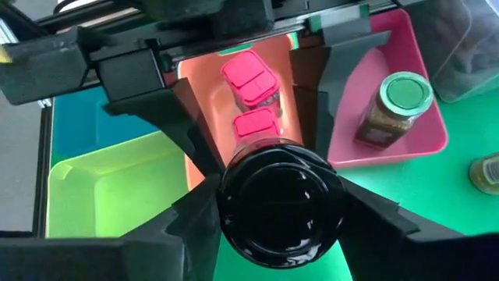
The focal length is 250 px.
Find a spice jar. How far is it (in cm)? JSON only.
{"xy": [401, 101], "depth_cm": 22.5}
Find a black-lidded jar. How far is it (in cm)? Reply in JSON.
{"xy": [281, 194], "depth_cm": 8.7}
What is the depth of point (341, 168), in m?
0.32
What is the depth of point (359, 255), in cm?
8.0
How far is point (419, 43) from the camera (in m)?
0.33
